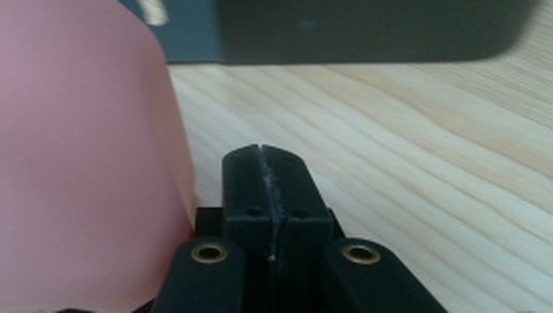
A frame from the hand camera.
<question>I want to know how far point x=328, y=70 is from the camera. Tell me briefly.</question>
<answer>Point x=328, y=70 appears at a camera distance of 176 mm.</answer>
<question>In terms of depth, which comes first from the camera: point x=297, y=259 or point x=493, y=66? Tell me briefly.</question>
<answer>Looking at point x=297, y=259 and point x=493, y=66, what sits nearer the lens is point x=297, y=259.</answer>
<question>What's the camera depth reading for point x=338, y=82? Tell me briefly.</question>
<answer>The z-distance from the camera to point x=338, y=82 is 173 mm.</answer>
